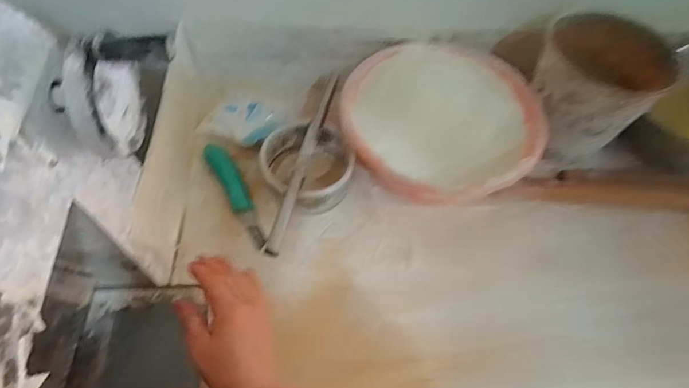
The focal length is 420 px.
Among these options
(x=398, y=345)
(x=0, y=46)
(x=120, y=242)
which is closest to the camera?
(x=0, y=46)

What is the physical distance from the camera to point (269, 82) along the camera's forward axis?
0.673 meters

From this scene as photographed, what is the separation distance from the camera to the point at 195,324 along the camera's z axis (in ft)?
1.309

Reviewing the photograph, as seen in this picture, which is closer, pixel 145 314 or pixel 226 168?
pixel 145 314

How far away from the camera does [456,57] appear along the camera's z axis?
62.2 cm

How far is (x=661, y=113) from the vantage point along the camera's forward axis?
70.9 centimetres

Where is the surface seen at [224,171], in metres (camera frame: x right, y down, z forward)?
(-0.172, -0.032, 0.606)

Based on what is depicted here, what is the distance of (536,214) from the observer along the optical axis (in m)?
0.565

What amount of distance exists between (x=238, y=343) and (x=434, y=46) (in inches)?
19.41

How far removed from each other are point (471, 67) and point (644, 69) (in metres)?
0.226

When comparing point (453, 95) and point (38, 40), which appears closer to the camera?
point (38, 40)

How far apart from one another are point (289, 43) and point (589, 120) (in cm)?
44.0

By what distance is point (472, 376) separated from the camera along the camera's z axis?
1.573 ft

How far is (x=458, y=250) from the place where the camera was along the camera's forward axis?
0.563m

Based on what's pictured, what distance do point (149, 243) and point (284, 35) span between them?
0.371 metres

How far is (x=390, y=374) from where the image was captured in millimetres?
482

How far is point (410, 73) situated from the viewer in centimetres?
60.8

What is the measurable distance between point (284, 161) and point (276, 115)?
0.085 meters

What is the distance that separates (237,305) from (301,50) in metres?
0.420

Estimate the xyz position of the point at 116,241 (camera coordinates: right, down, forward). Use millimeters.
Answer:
(-225, 47, 417)

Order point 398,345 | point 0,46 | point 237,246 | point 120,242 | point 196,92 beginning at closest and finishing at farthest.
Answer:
point 0,46
point 120,242
point 398,345
point 237,246
point 196,92

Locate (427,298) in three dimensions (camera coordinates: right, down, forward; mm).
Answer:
(105, 133, 535)
